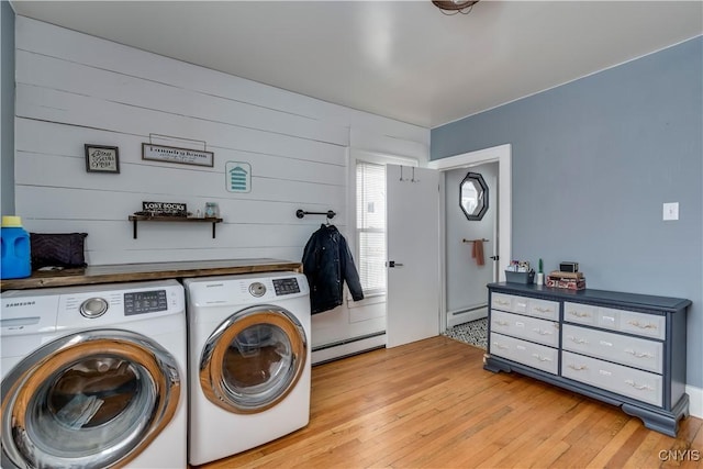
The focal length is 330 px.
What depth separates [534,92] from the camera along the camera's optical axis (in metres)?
2.98

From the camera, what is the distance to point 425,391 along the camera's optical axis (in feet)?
8.38

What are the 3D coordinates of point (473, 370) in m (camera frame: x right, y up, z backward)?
(1.07, -1.19, -2.92)

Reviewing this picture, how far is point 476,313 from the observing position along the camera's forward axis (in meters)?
4.48

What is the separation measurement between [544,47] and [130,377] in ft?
10.2

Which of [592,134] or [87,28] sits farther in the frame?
[592,134]

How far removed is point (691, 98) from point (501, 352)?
86.6 inches

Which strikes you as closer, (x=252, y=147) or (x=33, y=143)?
(x=33, y=143)

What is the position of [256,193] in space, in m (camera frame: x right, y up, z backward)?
(-0.79, 0.34, -2.79)

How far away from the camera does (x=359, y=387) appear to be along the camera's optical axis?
264 centimetres

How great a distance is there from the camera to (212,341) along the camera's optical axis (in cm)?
174

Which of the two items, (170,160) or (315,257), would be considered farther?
(315,257)

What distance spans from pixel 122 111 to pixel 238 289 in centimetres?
151

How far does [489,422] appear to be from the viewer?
213cm

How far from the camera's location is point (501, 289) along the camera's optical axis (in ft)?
9.30

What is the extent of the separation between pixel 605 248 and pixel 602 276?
0.21m

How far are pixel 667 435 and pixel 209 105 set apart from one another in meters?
3.72

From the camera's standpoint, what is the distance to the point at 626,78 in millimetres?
2461

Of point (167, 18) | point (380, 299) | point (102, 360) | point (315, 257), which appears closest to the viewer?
point (102, 360)

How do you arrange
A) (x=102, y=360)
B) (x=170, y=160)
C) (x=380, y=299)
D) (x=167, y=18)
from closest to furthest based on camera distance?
1. (x=102, y=360)
2. (x=167, y=18)
3. (x=170, y=160)
4. (x=380, y=299)

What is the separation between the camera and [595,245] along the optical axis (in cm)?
262

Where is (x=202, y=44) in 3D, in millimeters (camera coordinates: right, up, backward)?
(-999, 1275, -2246)

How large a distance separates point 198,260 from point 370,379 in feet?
5.48
